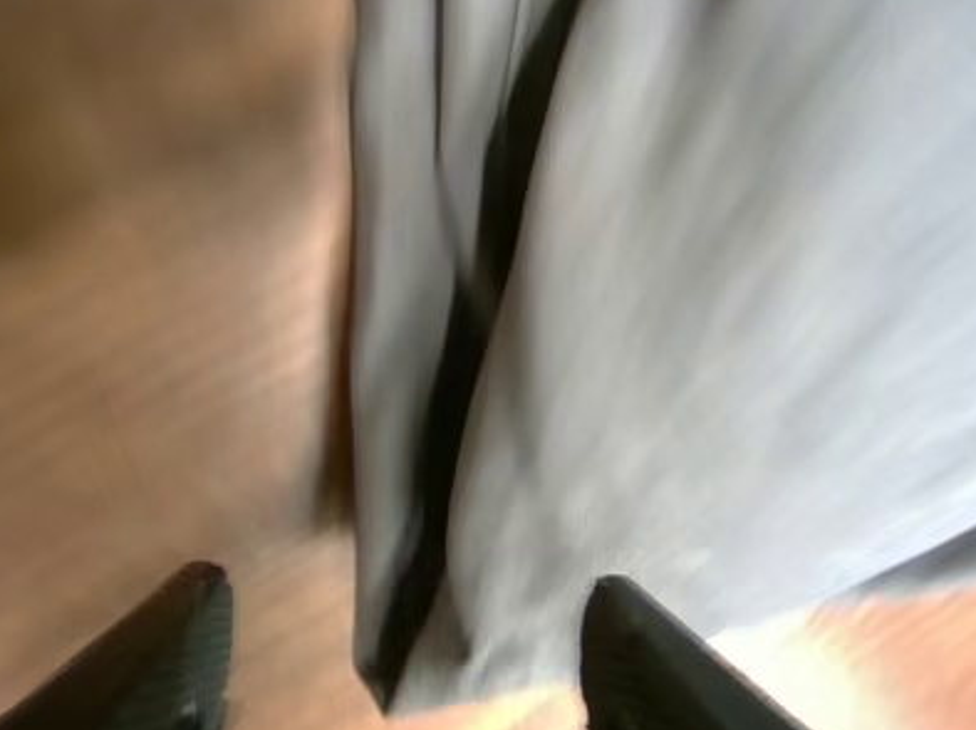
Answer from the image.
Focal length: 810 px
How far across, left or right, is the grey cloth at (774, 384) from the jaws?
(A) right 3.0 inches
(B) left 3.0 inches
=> A
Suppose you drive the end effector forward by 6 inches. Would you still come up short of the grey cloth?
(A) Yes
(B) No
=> B
